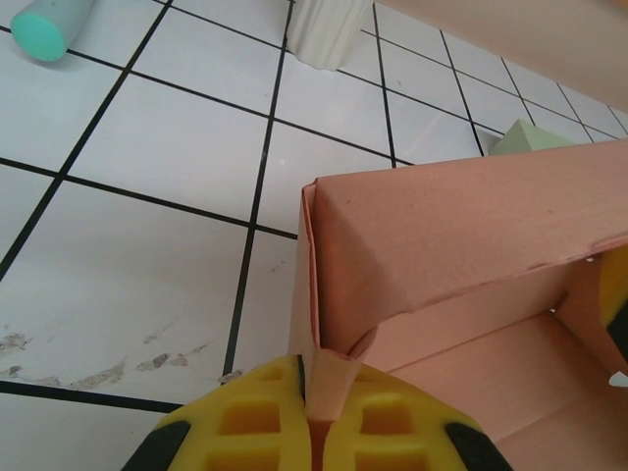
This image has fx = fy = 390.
**What's the distance from my viewpoint to pixel 553,423?
A) 0.303 m B) 0.148 m**
B)

**i need the depth for pixel 401,120
A) 0.163 m B) 0.343 m**
B)

**Can you tell if pixel 320,150 is closer to the camera than pixel 324,326?
A) No B) Yes**
A)

**I want to know how far pixel 465,131 is from the camera.
A) 0.224 m B) 0.625 m C) 0.374 m**
C)

**Can you estimate how far pixel 553,423 is from pixel 320,150?
A) 0.349 m B) 0.207 m C) 0.992 m D) 0.588 m**
B)

